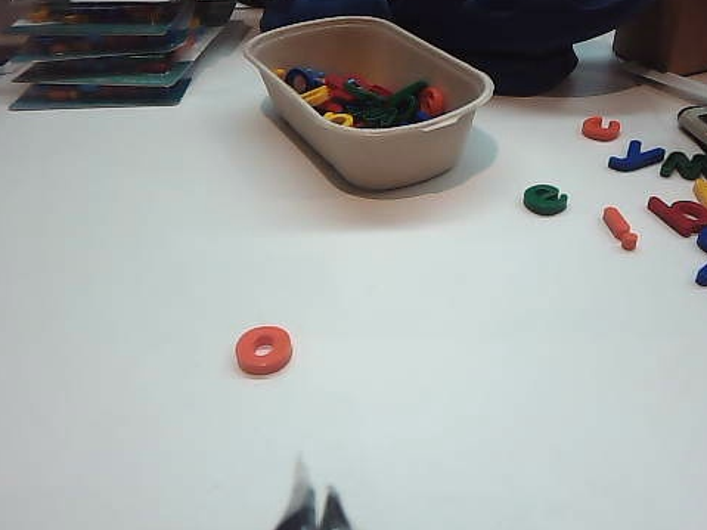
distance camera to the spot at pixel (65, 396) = 0.287 m.
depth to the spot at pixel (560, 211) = 0.371 m.
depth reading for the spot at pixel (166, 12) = 0.535 m.
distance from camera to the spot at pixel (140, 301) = 0.332 m.
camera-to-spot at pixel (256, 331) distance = 0.303 m.
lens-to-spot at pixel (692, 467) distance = 0.239 m.
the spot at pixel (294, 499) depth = 0.240 m.
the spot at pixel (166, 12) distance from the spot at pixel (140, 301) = 0.301 m.
